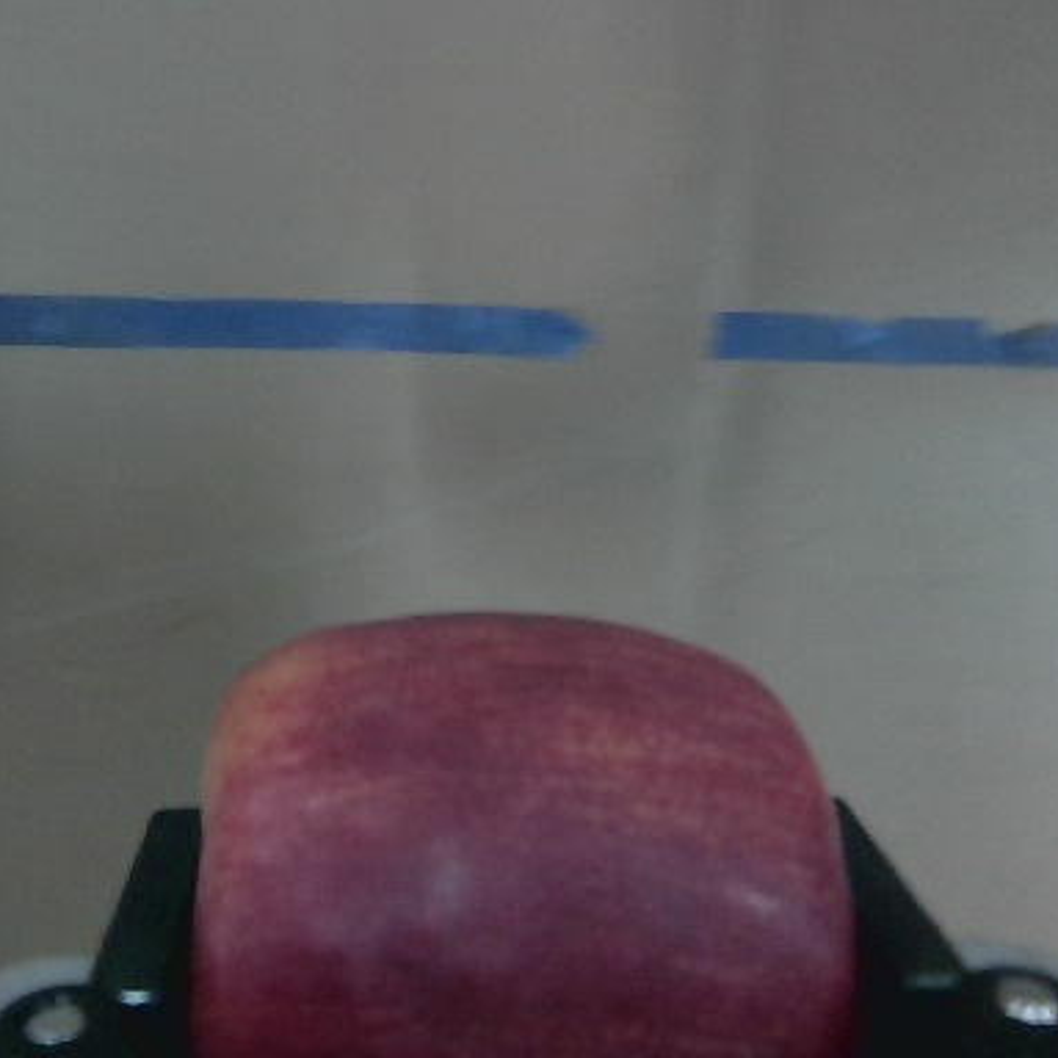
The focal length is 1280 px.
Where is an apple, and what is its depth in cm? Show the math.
Position in the image: (501, 835)
Edge pixels: (205, 835), (835, 835)
Size in pixels = 835 - 205 = 630 px
True size ≈ 6.7 cm
Distance = focal length × true size / size in pixels = 1280 × 6.7 / 630 = 13.6 cm
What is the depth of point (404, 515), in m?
0.256
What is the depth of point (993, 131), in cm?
26.0
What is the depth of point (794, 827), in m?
0.134
